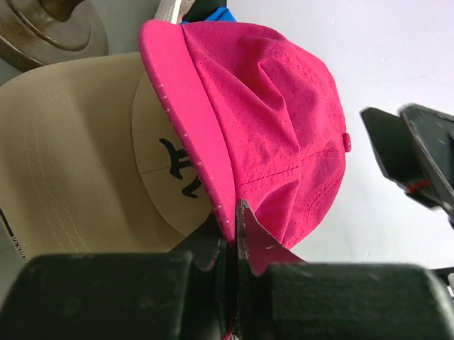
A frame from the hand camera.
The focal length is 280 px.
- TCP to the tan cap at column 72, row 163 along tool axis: 1.4 cm
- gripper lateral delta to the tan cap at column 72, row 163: 8.5 cm to the left
